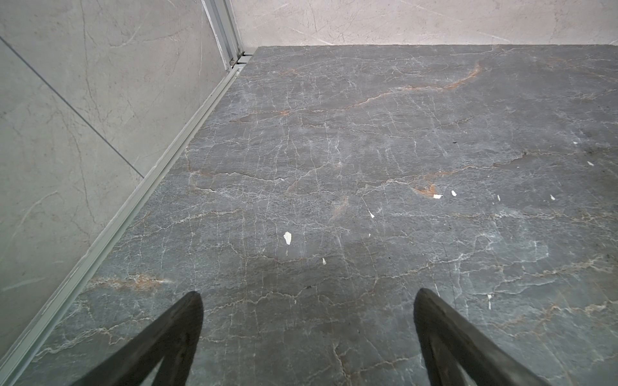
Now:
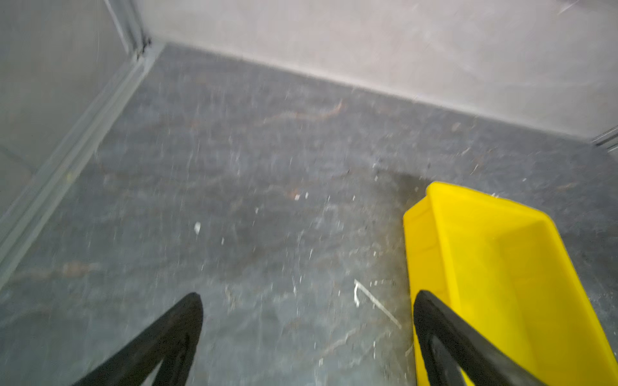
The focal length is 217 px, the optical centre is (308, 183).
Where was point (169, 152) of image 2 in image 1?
[255, 144]
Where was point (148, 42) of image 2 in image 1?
[242, 55]
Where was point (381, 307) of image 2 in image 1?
out of view
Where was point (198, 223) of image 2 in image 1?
[288, 232]
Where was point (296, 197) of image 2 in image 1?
[436, 196]
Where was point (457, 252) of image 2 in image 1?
out of view
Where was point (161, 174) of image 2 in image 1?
[246, 169]
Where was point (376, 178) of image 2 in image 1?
[589, 163]
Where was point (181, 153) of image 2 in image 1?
[268, 144]
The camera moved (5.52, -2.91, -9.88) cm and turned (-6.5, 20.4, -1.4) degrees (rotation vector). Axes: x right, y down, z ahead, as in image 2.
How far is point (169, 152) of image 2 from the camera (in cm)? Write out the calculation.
Same point in image 1: (255, 144)
Lens distortion: small
Without the rotation = (255, 144) rotated by (6.5, -20.4, 1.4) degrees = (159, 106)
Parallax in y = 106 - 152 = -46 px
Pixels from centre = 106 - 183 = -77 px
Depth = (focal length * move down - pixels from centre * move ahead) / parallax = (217 * (-2.91) - (-77) * (-9.88)) / (-46) = (-631.47 - 760.76) / (-46) = -1392.23 / (-46) = 30.3 cm
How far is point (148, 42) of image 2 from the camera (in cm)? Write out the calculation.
Same point in image 1: (242, 55)
Lens distortion: small, but non-square pixels can throw off triangulation
Depth ~ 43.0 cm
